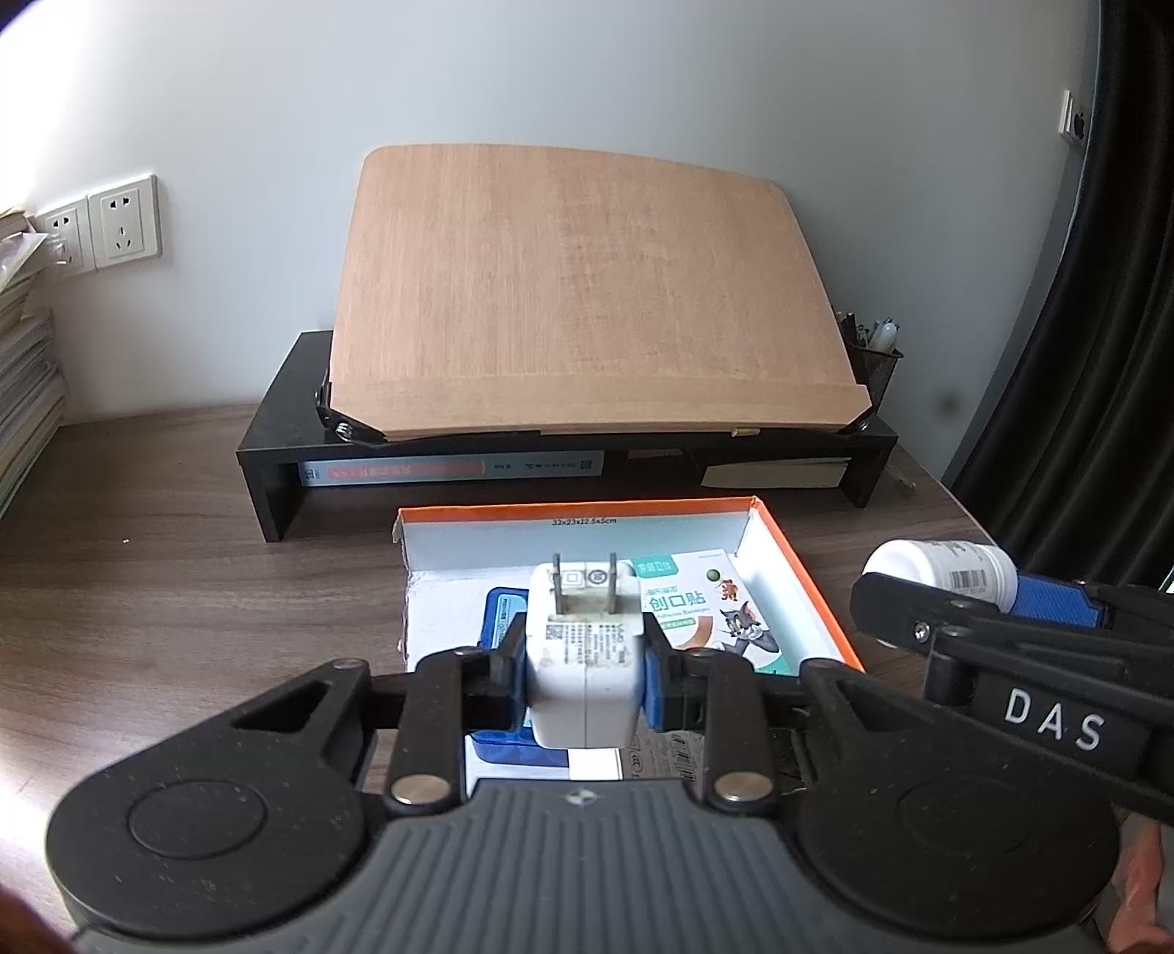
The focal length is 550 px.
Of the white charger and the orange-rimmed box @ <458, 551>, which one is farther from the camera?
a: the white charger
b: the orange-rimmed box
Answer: b
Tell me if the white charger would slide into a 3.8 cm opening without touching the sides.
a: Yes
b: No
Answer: a
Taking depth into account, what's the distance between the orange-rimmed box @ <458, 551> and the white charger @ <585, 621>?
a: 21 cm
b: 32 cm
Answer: a
